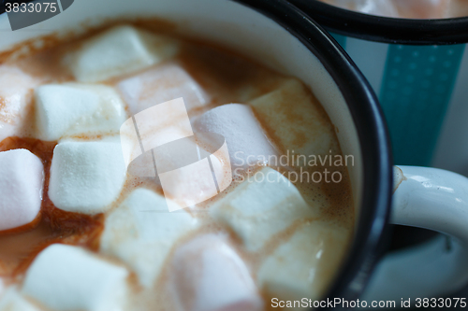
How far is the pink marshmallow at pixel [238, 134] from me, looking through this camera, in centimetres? about 10.7 cm
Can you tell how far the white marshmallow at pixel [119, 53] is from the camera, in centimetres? about 11.7 cm
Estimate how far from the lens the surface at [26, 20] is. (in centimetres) about 11.3 cm
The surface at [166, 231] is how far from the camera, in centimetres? about 9.7 cm
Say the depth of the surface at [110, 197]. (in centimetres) about 10.2 cm
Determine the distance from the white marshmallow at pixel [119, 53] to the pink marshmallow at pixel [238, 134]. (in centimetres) about 2.8 cm
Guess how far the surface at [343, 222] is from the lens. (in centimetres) about 9.7 cm
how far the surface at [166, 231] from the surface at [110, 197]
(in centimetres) about 1.1 cm
